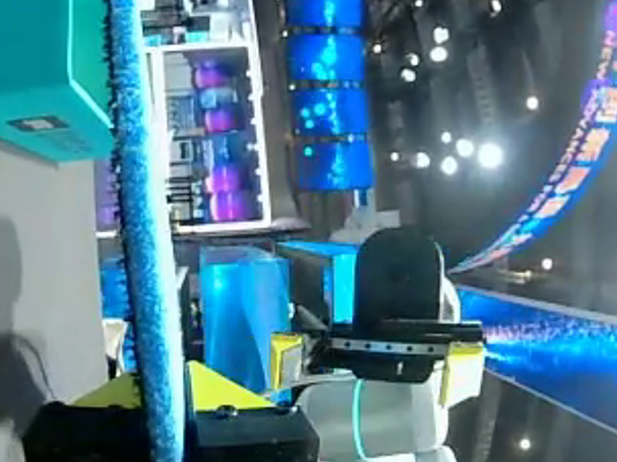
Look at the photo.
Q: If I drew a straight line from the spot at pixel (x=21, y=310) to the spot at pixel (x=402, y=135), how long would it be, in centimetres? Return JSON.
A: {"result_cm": 692.7}
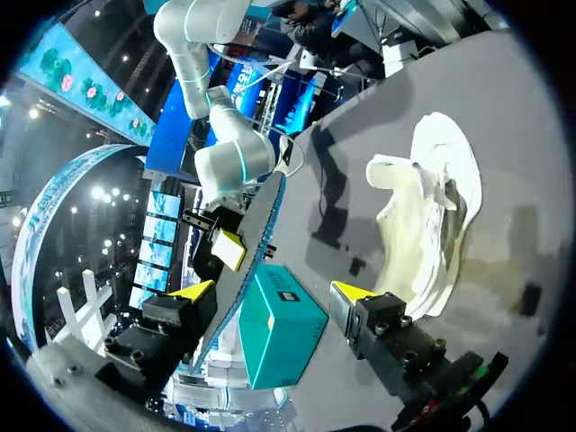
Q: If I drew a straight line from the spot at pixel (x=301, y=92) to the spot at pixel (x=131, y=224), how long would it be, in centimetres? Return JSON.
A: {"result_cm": 652.2}
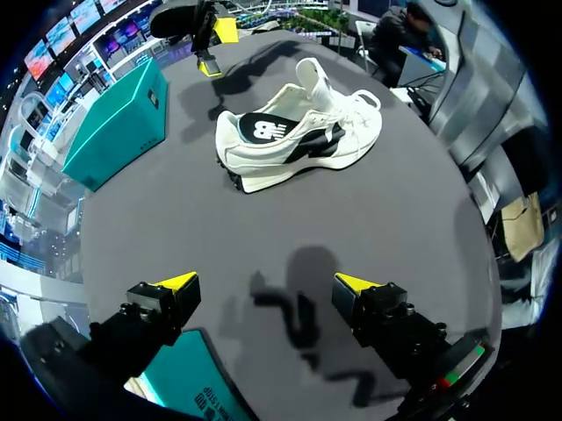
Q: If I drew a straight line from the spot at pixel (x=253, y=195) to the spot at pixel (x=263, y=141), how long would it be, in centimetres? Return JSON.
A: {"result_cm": 9.2}
